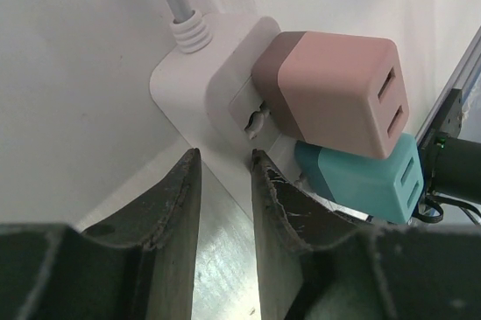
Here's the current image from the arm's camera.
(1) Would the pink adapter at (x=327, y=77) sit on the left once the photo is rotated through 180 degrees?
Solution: yes
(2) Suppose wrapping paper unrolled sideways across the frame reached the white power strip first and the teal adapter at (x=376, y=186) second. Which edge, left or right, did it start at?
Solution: left
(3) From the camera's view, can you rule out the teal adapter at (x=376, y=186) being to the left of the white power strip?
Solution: yes
